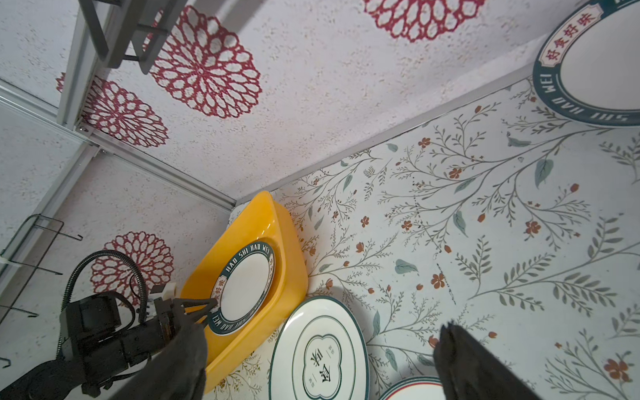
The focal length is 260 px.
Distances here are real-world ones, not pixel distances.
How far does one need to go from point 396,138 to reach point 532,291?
0.28 metres

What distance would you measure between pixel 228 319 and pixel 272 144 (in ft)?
1.14

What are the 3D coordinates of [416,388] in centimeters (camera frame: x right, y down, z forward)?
(9.8, 17.6, 26.5)

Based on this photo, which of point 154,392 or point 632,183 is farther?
point 632,183

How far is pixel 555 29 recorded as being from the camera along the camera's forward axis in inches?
12.50

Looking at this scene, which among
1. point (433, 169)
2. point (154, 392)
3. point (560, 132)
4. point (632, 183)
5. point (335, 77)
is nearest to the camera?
point (154, 392)

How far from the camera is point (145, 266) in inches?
26.95

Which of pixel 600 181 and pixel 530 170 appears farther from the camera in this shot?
pixel 530 170

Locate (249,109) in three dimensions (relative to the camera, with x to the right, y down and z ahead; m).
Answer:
(-0.137, -0.168, 0.515)

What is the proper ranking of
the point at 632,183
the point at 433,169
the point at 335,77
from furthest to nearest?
1. the point at 335,77
2. the point at 433,169
3. the point at 632,183

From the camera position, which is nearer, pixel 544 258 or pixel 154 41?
pixel 544 258

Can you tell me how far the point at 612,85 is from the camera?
255 millimetres

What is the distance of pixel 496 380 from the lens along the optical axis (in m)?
0.07

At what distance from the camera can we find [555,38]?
29.9 centimetres

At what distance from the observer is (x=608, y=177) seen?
0.23 m

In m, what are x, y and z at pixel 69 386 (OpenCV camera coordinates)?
(-0.335, 0.234, 0.368)

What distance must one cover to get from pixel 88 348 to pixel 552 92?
68.6cm

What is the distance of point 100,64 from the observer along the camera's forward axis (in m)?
0.47

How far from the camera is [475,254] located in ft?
0.94

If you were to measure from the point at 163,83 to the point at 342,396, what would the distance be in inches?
22.04

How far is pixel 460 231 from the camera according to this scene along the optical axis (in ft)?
1.01

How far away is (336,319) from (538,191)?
0.936ft

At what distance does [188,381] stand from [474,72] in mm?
464
